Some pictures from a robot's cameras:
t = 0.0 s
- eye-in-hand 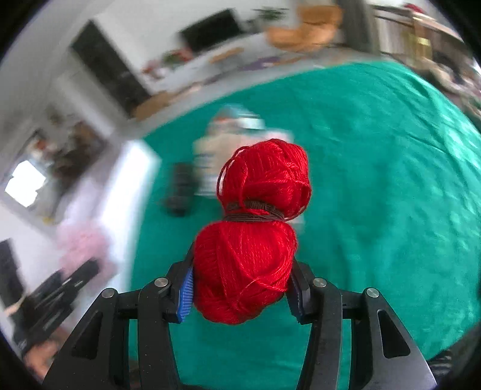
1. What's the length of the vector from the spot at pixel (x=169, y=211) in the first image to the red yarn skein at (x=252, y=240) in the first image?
approx 26.3 centimetres
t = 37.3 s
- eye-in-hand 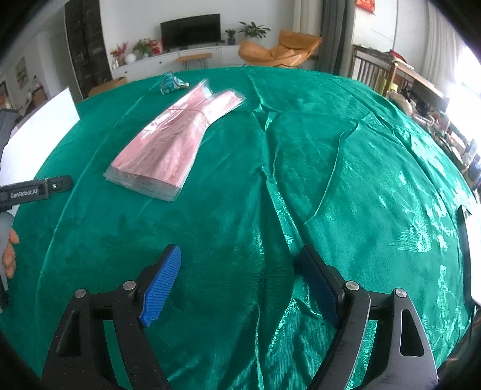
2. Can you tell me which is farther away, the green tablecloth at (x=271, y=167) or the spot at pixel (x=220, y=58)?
The spot at pixel (x=220, y=58) is further away.
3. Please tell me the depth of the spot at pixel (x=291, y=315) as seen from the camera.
9.1 centimetres.
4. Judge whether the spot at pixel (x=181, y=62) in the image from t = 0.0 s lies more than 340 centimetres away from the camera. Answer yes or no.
no
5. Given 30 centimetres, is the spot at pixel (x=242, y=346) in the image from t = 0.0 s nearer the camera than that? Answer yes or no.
yes
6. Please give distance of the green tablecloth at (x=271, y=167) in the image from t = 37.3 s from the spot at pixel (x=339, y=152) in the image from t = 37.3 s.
I get 9.0 centimetres.
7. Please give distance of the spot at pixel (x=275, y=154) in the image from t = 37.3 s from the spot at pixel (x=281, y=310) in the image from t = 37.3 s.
Somewhere around 14.3 centimetres.
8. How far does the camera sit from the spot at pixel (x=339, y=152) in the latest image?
It's about 19.0 centimetres away.
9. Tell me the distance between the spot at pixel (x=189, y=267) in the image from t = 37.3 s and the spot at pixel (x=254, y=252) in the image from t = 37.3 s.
I get 4.4 centimetres.
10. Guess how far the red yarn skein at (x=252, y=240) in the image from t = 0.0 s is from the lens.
It's about 9.0 centimetres away.
